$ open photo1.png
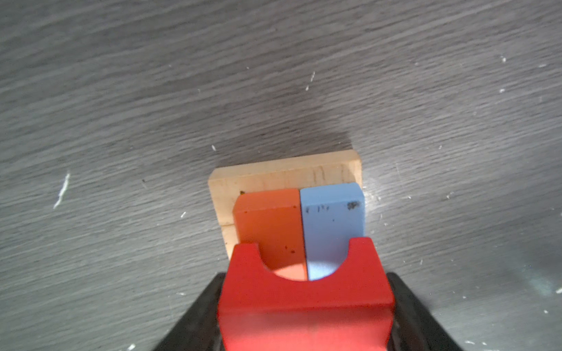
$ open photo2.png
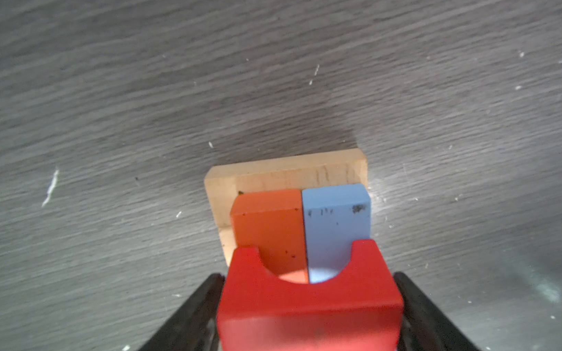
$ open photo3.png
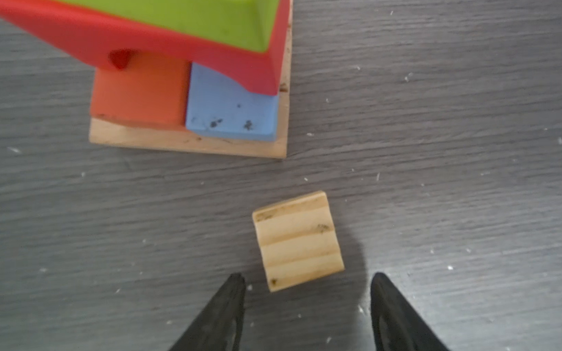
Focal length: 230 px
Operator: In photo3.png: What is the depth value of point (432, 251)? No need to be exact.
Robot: Roughly 0.10 m
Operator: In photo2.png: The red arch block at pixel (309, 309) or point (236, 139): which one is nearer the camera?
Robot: The red arch block at pixel (309, 309)
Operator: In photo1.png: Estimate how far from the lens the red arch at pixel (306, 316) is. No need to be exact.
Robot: Roughly 0.08 m
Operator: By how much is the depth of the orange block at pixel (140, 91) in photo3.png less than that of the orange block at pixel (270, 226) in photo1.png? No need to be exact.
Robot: 0.03 m
